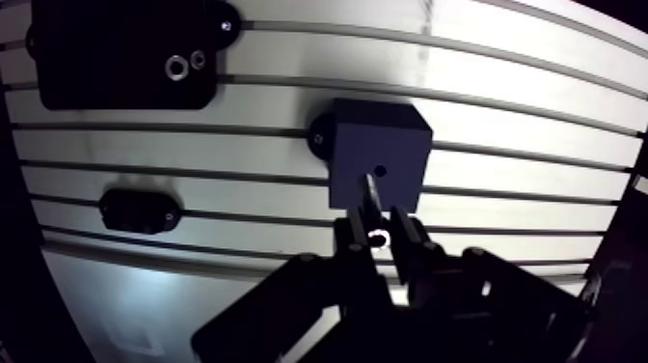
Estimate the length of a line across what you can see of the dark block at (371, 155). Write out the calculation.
True span: about 7.5 cm
Edge pixels: (332, 153), (428, 158)
Apparent span = sqrt((428 - 332)^2 + (158 - 153)^2) = 96 px
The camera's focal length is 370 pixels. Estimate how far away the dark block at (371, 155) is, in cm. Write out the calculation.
Distance = focal length * true span / apparent span = 370 * 7.5 / 96 = 28.9 cm
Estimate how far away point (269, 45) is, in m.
0.309
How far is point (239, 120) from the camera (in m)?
0.342
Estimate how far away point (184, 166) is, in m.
0.367
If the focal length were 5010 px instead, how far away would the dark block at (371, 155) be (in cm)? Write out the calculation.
Distance = focal length * true span / apparent span = 5010 * 7.5 / 96 = 391.4 cm
